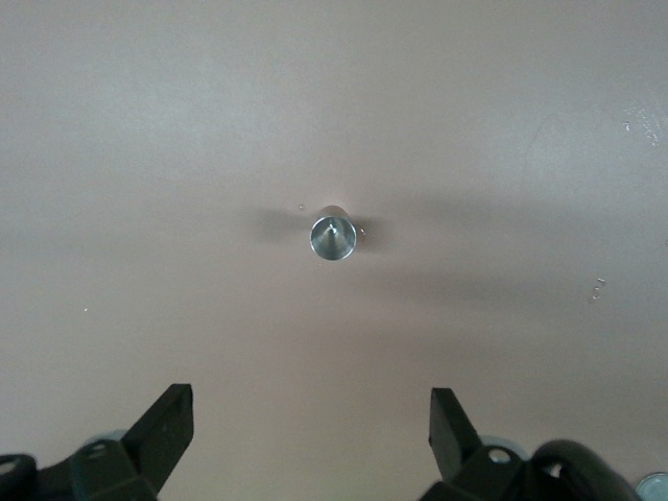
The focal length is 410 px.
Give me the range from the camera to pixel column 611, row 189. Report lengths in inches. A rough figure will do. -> 21 inches
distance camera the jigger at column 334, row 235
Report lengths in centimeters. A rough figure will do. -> 43 centimeters
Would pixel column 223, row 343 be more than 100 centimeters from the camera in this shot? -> no
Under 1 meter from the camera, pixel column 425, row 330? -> yes
